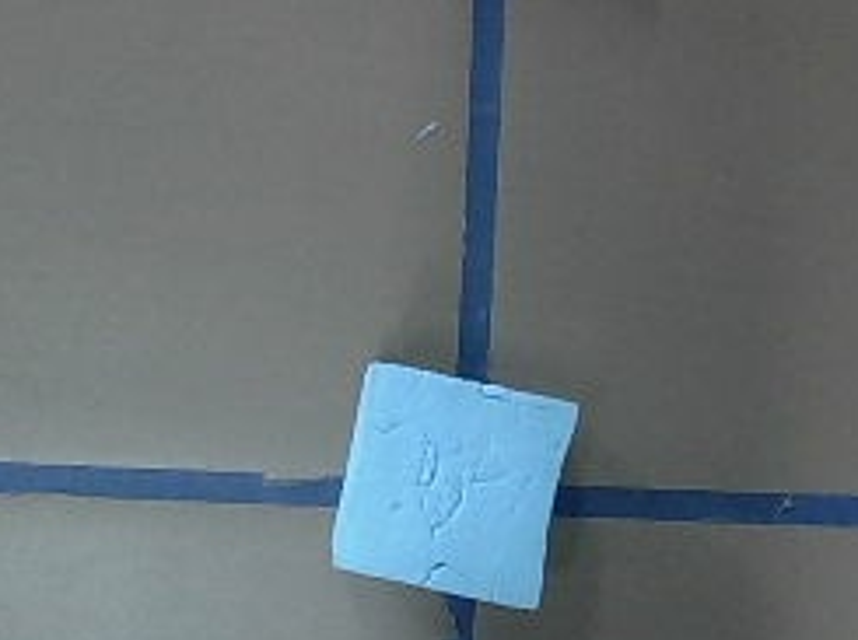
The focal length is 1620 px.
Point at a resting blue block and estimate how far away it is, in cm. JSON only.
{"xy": [453, 456], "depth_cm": 46.0}
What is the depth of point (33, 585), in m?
0.520
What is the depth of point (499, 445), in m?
0.460
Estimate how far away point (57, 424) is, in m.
0.516
